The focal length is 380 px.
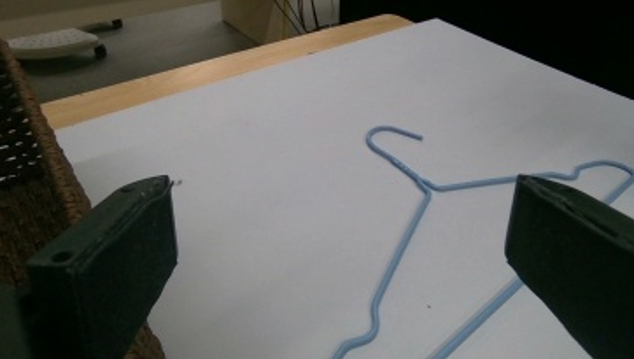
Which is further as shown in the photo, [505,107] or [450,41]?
[450,41]

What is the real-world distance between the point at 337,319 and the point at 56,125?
362 millimetres

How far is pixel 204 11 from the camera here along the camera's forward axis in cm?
200.8

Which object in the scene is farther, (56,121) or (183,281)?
(56,121)

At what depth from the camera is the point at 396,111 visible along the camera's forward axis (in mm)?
441

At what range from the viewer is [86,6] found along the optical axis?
113.5cm

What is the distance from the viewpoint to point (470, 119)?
43.8 centimetres

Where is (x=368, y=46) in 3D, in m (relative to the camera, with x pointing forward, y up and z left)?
(0.565, 0.199, -0.076)

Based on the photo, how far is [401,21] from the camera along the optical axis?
2.244ft

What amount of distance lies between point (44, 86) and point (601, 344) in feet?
5.745

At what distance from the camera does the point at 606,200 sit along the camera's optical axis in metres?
0.358

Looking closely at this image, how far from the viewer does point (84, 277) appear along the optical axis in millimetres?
59

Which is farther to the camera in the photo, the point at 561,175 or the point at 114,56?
the point at 114,56

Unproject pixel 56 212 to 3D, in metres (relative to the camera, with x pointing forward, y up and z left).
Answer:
(0.289, -0.026, 0.204)

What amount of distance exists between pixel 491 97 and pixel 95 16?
122.8 centimetres

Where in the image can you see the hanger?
(422, 205)

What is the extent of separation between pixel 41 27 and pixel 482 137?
128.2 cm

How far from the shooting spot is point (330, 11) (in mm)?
1897
